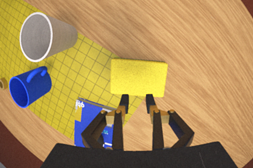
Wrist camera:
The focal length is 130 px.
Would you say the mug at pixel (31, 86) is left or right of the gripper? left
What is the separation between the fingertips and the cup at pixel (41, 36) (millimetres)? 219
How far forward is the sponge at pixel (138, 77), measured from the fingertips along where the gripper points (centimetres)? 9.4
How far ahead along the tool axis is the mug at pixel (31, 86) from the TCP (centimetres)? 4.6
